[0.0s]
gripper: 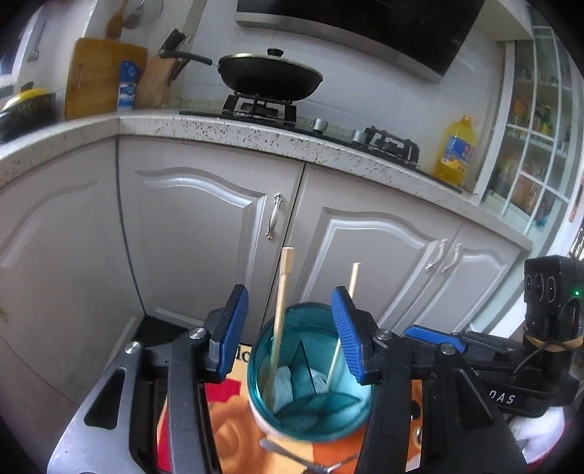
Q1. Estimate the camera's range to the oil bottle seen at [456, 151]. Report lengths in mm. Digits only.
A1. 741

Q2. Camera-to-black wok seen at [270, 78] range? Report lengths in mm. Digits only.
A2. 478

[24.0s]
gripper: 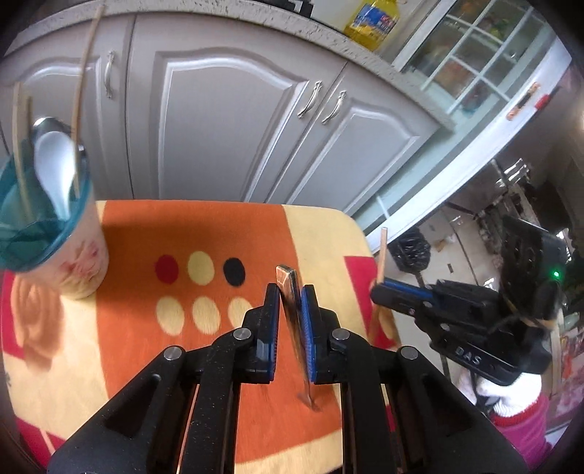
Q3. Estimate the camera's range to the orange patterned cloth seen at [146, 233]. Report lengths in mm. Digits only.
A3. 234

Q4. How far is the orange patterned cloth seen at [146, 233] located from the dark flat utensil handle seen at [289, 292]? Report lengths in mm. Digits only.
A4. 213

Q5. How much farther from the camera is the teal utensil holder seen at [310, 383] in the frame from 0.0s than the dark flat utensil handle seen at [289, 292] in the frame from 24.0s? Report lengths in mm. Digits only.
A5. 72

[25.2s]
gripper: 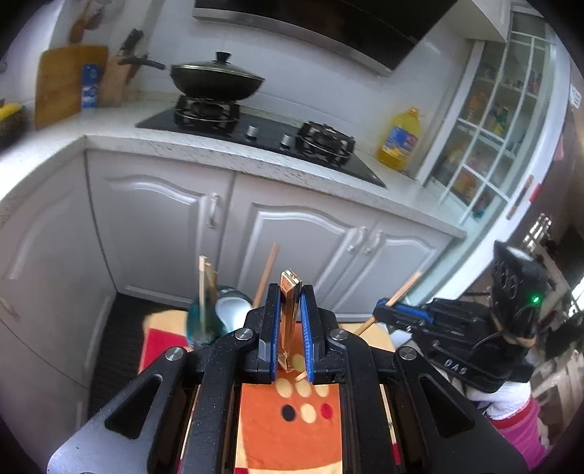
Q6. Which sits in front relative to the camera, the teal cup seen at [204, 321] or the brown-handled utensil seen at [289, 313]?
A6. brown-handled utensil

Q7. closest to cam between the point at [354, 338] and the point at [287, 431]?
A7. point at [354, 338]

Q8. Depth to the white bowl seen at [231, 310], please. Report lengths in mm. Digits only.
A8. 331

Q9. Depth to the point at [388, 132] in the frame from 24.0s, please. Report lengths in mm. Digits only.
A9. 583

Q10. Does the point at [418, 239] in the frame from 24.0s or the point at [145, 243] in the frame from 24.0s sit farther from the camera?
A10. point at [418, 239] in the frame from 24.0s

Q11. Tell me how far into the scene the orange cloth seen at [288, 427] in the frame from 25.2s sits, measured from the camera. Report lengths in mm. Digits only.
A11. 300

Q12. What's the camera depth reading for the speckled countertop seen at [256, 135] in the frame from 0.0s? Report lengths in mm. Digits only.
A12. 372

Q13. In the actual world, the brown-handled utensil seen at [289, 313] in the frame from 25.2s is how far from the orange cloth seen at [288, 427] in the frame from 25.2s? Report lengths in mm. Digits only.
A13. 347

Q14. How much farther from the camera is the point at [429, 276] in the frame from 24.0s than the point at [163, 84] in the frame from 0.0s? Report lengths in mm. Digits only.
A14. 719

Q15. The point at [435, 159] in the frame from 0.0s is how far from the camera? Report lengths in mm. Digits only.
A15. 894

